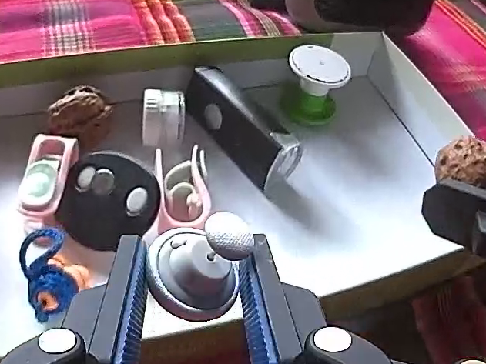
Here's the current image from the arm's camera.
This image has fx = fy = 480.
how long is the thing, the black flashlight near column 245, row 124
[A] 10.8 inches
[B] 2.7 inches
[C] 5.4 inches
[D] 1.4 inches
[B] 2.7 inches
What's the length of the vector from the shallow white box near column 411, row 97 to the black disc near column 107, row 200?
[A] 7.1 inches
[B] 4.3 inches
[A] 7.1 inches
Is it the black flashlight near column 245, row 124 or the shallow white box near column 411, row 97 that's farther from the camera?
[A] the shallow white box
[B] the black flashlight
[A] the shallow white box
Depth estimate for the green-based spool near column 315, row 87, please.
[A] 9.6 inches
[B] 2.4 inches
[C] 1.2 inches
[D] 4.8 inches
[A] 9.6 inches
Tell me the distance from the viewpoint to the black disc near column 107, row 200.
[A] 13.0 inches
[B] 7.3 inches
[B] 7.3 inches
